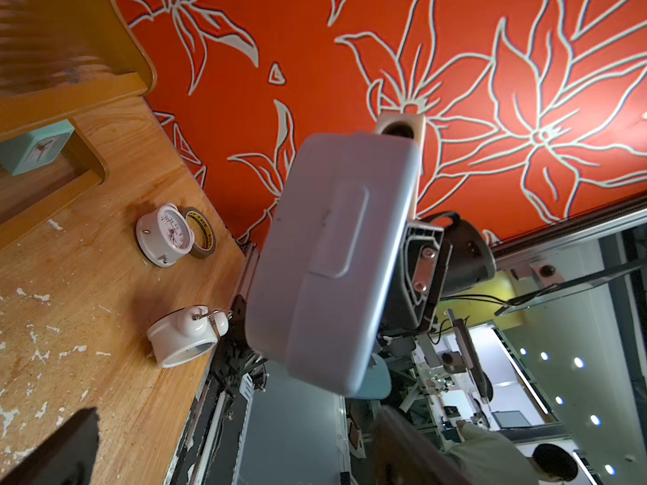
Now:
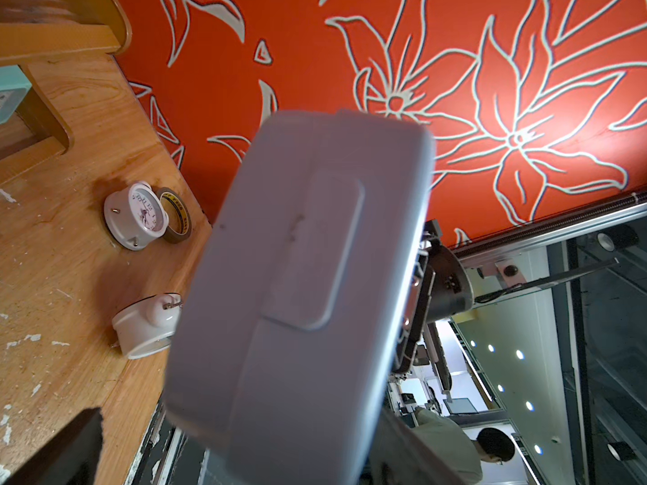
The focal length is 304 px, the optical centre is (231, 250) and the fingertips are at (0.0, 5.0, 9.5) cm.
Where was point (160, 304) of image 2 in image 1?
[189, 315]
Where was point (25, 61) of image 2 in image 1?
[73, 114]
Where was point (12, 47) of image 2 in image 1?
[63, 105]
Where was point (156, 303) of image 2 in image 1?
[186, 315]
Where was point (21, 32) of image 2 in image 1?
[69, 91]
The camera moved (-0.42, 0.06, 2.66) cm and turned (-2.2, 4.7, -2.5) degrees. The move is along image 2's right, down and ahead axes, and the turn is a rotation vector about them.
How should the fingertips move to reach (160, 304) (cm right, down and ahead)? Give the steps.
Same point in image 1: (189, 315)
Lens distortion: small
Corrected for the turn = (189, 315) rotated by (2.2, -4.7, 2.5) degrees = (161, 301)
Shift in y = 301 - 304 = -3 px, too small to triangulate
Depth: about 33.1 cm
Right of the camera: about -7.8 cm
Down from the camera: about 5.5 cm
Offset = (right, down, depth) - fingertips = (-7.8, 5.5, 33.1) - (0.0, 5.0, 9.5) = (-7.8, 0.5, 23.6) cm
Between the fingers? no
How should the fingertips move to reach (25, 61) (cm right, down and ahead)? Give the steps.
Same point in image 1: (73, 114)
Lens distortion: small
Corrected for the turn = (73, 114) rotated by (2.2, -4.7, 2.5) degrees = (43, 85)
Shift in y = 85 - 61 = 24 px
Pixels from centre = 85 - 250 = -165 px
Depth = (focal length * move down - pixels from centre * move ahead) / shift = (304 * 0.06 - (-165) * 2.66) / 24 = (18.24 - (-438.9)) / 24 = 457.14 / 24 = 19.0 cm
Right of the camera: about -12.9 cm
Down from the camera: about -11.1 cm
Offset = (right, down, depth) - fingertips = (-12.9, -11.1, 19.0) - (0.0, 5.0, 9.5) = (-12.9, -16.1, 9.5) cm
Between the fingers? no
